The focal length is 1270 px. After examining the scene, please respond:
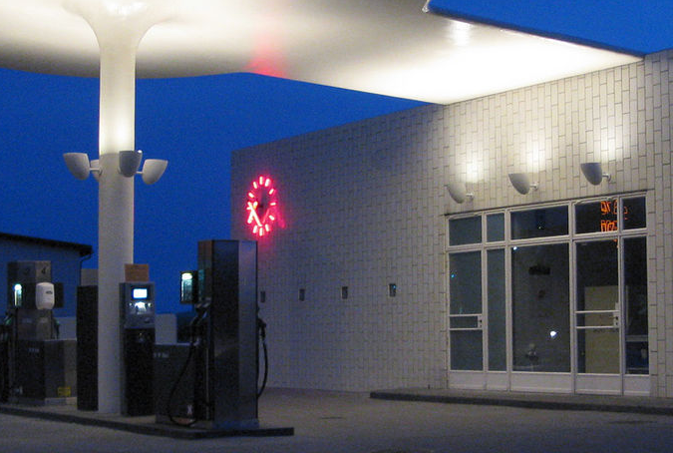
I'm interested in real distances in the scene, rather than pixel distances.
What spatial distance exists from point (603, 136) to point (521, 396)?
396cm

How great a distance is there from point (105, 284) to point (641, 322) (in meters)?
7.35

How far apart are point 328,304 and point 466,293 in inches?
152

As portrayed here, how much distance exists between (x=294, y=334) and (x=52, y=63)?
26.1 ft

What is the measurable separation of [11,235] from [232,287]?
116 feet

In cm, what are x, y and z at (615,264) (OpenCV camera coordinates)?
(403, 56, 1820)

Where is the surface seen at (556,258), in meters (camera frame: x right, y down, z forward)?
(3.34, 0.49, 19.15)

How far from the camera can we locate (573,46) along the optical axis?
56.5 ft

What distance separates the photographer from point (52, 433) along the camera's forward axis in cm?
1449

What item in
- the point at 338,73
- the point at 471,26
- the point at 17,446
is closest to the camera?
the point at 17,446

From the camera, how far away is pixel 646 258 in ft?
58.0

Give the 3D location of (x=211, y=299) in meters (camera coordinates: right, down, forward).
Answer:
(-1.31, 0.77, 13.61)

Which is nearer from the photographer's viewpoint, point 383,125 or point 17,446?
point 17,446

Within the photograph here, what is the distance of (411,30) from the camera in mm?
17086

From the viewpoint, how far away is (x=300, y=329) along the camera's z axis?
24.7 m

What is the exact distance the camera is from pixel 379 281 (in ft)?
74.6

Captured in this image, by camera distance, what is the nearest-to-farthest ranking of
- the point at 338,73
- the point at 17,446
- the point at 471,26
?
the point at 17,446 < the point at 471,26 < the point at 338,73

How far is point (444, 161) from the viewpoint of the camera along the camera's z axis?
70.6ft

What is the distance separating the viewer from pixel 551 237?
63.1 ft

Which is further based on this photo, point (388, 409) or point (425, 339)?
point (425, 339)

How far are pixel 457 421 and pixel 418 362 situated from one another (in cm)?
637

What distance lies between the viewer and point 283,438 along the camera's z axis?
43.8 feet

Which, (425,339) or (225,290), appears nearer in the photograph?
(225,290)
